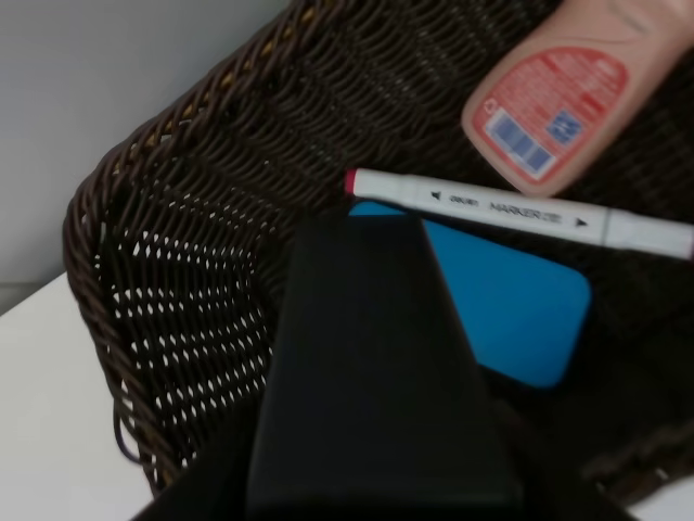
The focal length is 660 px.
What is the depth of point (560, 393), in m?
0.27
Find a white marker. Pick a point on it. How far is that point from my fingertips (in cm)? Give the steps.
Where the fingertips would meet: pixel (370, 425), depth ≈ 12.4 cm
White marker: pixel (510, 206), depth ≈ 27.9 cm
Ahead = object depth - fingertip depth = 27.9 - 12.4 = 15.5 cm
Right of the fingertips ≈ 6.3 cm
Down from the fingertips ≈ -5.5 cm
Straight-line distance = sqrt(ahead^2 + right^2 + down^2) = sqrt(15.5^2 + 6.3^2 + (-5.5)^2) = 17.6 cm
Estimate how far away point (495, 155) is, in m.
0.27
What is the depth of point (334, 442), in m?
0.09
